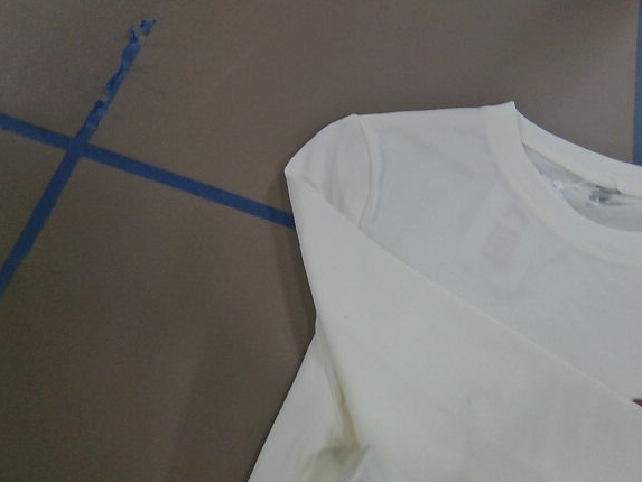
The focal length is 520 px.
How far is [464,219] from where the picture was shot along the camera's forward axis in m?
0.370

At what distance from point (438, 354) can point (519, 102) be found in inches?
8.85

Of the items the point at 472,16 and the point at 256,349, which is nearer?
the point at 256,349

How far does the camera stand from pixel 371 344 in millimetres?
318

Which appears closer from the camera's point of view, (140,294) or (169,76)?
(140,294)

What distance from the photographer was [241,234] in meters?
0.342

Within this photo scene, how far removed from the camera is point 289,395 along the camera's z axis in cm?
31.0

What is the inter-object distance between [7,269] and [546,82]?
1.387 ft

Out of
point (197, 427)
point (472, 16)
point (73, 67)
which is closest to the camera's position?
point (197, 427)

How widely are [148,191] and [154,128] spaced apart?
48 mm

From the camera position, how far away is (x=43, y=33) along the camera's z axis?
0.368 meters

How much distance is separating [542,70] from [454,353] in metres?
0.263

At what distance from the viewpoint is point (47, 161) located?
0.335m

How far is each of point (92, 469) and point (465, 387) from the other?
0.717 ft

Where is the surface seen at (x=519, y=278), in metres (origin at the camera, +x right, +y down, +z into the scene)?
(0.137, 0.026, 0.362)

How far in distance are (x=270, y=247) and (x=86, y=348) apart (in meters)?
0.125

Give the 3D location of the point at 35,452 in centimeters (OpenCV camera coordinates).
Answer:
(-15.4, 11.4, 27.8)

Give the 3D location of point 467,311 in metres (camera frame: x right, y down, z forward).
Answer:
(0.096, 0.046, 0.342)

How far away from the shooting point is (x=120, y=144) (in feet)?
1.145

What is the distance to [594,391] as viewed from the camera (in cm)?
33.8

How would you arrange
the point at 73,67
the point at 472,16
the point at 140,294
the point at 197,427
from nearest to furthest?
the point at 197,427 → the point at 140,294 → the point at 73,67 → the point at 472,16

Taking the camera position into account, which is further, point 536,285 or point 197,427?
point 536,285

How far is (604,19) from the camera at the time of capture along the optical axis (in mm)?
474
